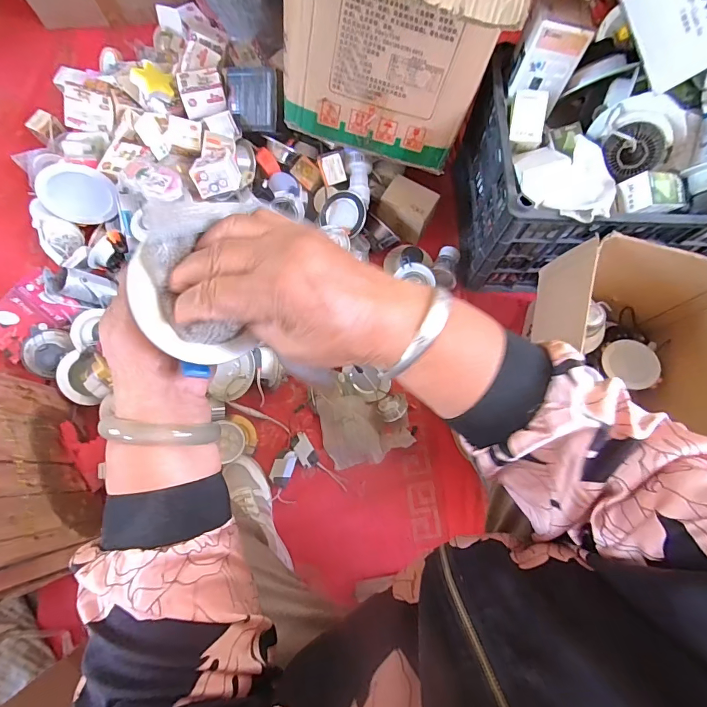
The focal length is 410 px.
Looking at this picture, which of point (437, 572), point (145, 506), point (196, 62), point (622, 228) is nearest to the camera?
point (145, 506)

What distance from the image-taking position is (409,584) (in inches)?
12.50

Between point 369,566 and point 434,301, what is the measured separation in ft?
2.190

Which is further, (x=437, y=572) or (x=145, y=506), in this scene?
(x=437, y=572)

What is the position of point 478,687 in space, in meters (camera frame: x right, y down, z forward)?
(0.063, 0.170, 0.208)

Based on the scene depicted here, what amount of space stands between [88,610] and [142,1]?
1350mm

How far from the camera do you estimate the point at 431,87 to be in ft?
2.244

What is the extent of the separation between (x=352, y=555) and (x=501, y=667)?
1.951 feet

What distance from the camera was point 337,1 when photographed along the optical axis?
1.982 ft

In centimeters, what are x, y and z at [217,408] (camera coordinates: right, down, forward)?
(-25.9, 10.4, 77.7)

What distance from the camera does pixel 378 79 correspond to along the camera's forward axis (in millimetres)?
678

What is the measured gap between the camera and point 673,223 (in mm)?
654

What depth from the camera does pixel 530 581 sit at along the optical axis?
9.64 inches

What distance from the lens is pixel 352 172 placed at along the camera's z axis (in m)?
0.839

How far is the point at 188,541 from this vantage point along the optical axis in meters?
0.250

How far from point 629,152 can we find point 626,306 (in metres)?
0.308

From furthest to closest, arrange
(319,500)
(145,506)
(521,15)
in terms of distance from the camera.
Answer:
1. (319,500)
2. (521,15)
3. (145,506)

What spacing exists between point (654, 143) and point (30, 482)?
101.3 cm

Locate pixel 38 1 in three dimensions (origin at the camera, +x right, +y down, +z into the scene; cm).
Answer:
(-78.8, -88.0, 102.2)

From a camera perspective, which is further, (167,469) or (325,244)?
(167,469)

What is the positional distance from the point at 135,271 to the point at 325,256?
112 millimetres

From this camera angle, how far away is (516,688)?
200 mm
